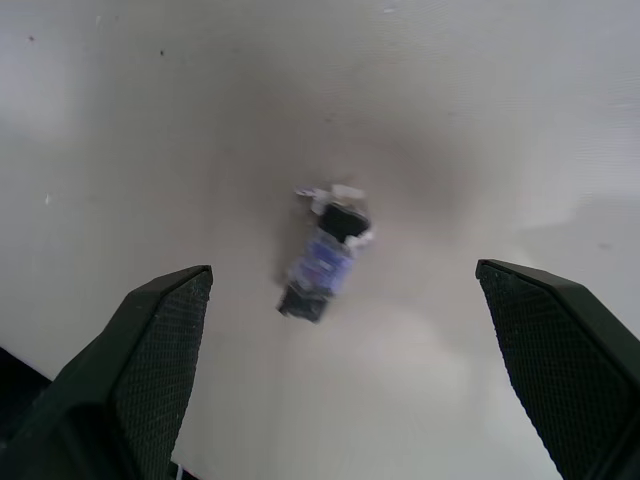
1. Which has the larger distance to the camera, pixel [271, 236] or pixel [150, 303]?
Pixel [271, 236]
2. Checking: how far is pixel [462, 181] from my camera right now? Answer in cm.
12.5 centimetres
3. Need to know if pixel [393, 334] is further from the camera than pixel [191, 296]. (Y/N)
Y
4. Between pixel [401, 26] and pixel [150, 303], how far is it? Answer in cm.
11.0 centimetres
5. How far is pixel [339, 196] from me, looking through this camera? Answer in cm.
13.6 centimetres
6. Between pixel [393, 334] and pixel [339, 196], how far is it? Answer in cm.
5.2 centimetres
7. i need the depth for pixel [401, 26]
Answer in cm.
12.3 centimetres
